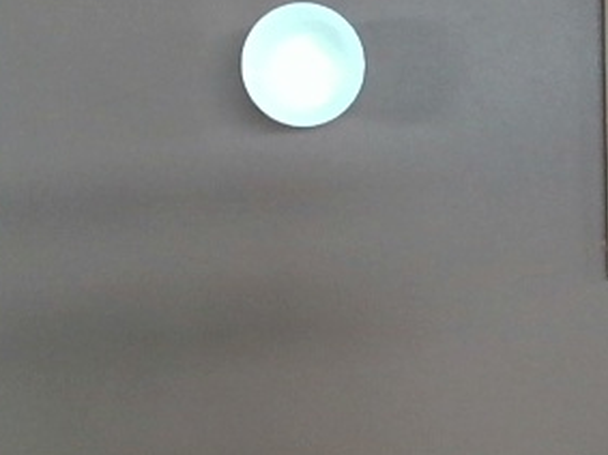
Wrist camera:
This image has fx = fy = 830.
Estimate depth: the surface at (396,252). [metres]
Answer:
0.605 m
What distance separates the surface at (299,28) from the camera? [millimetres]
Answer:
523 mm
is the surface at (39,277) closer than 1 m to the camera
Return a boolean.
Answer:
true
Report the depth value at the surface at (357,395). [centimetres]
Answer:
62.4 cm
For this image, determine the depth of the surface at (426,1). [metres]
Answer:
0.576 m
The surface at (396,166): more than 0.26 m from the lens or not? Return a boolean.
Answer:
true
